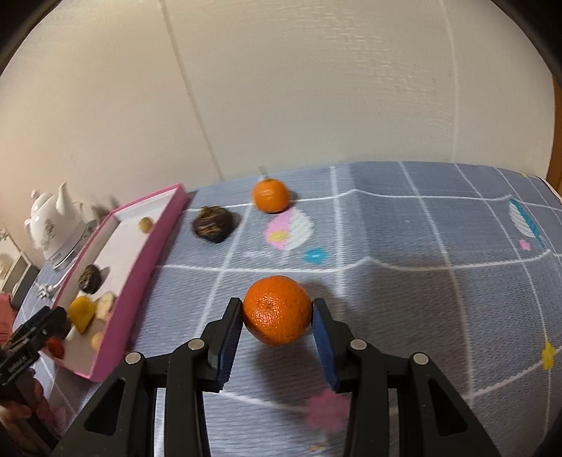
(1) Give a pixel on the box, and its distance along the optical axis in inches.
Solution: (140, 281), 8 in
(2) Find the distance between the mandarin at (277, 316) and the camera. Measure in inches. No need to be exact. Tell me briefly.
Solution: It's roughly 4 in from the lens.
(3) Where in the image do you see a dark fruit, and how far from the camera (in inches)?
Solution: (213, 224), 8 in
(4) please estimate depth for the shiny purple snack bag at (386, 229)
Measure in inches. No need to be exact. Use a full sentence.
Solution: I don't see any shiny purple snack bag in this image.
